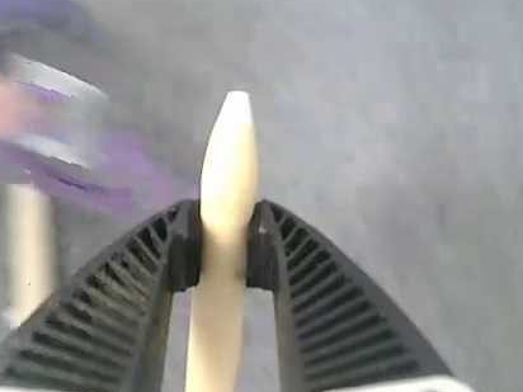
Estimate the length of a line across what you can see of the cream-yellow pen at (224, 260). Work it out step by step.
Real span ≈ 1.0 cm
Opposite edges: (200, 258), (246, 262)
Span in the image = √((246 - 200)² + (262 - 258)²) = 46 px
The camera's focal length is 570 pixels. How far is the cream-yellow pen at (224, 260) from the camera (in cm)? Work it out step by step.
Depth = focal length × real span / span in the image = 570 × 1.0 / 46 = 12.4 cm
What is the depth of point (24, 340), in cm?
8.5
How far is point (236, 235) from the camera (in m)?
0.129
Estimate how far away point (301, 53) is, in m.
0.264
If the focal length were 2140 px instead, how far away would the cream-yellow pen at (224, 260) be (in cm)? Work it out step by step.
Depth = focal length × real span / span in the image = 2140 × 1.0 / 46 = 46.5 cm
